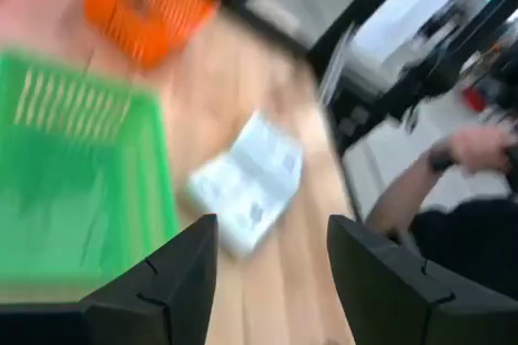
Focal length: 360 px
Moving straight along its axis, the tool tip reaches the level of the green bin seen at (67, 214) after 12.5 centimetres.
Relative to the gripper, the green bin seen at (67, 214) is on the left.
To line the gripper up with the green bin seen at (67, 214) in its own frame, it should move 13.2 centimetres to the left and 6.0 centimetres down.
